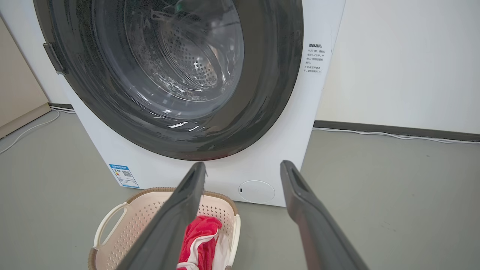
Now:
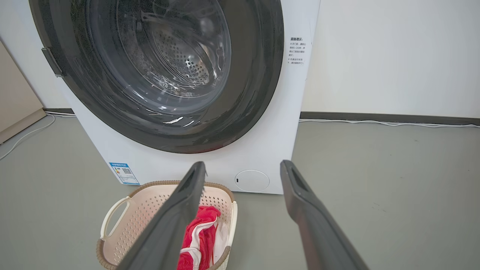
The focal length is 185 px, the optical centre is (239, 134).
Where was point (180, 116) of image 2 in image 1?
[185, 121]
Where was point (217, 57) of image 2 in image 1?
[227, 60]
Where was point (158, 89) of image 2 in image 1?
[164, 91]
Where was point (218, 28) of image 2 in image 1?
[230, 30]
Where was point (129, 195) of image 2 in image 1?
[127, 201]
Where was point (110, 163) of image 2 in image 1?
[110, 165]
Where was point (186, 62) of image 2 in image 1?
[195, 64]
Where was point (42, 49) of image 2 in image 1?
[44, 44]
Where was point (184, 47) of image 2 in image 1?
[193, 48]
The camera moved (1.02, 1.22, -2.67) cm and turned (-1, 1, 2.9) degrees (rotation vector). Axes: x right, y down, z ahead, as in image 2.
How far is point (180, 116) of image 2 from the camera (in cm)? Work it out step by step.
Same point in image 1: (185, 121)
Lens distortion: small
Corrected for the turn = (185, 121) rotated by (1, -1, -2.9) degrees = (181, 121)
Disparity in y = 121 − 116 = 5 px, too small to triangulate
Depth ≈ 44.1 cm
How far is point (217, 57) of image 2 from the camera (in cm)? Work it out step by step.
Same point in image 1: (227, 60)
Lens distortion: small
Corrected for the turn = (227, 60) rotated by (1, -1, -2.9) degrees = (220, 57)
Disparity in x = 220 − 217 = 3 px, too small to triangulate
Depth ≈ 38.9 cm
